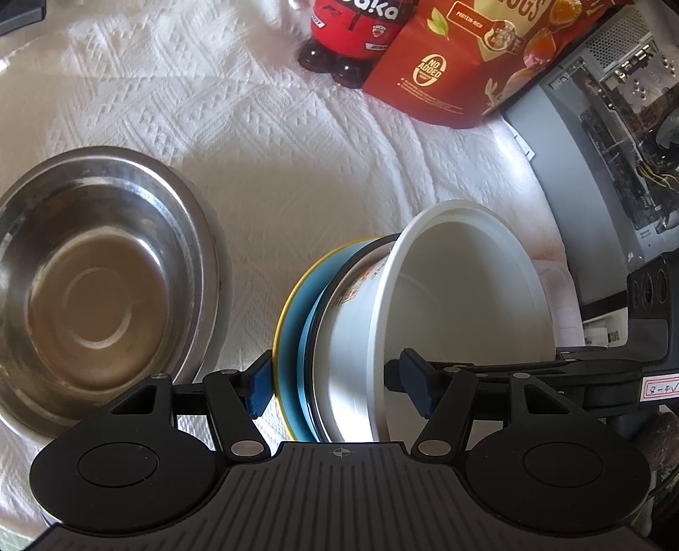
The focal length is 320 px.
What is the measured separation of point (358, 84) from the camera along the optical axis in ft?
1.078

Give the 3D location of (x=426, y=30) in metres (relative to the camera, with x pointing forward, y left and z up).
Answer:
(0.245, -0.088, 0.256)

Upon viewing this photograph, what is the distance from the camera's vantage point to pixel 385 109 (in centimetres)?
34.0

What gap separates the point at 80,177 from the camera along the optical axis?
0.140 metres

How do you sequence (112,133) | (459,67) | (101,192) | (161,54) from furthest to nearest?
(459,67)
(161,54)
(112,133)
(101,192)

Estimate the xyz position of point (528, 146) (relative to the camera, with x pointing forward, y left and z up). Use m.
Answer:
(0.379, -0.277, 0.193)

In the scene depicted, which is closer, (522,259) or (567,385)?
(567,385)

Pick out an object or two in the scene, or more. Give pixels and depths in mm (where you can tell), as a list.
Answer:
- open computer case (602, 140)
- red drink bottle (352, 33): 248 mm
- white bowl (458, 288): 179 mm
- red snack bag (458, 63): 264 mm
- steel bowl (98, 279): 166 mm

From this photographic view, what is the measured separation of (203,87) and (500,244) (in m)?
0.292

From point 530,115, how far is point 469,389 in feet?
1.557

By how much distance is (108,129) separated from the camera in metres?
0.200

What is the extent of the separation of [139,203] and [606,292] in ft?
1.517

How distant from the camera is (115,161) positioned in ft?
0.469

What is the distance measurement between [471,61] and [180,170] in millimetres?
305

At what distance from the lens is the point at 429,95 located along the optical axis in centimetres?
31.6

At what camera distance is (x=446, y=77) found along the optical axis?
284 mm

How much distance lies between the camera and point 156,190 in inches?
6.11

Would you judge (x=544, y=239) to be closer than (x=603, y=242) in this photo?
No
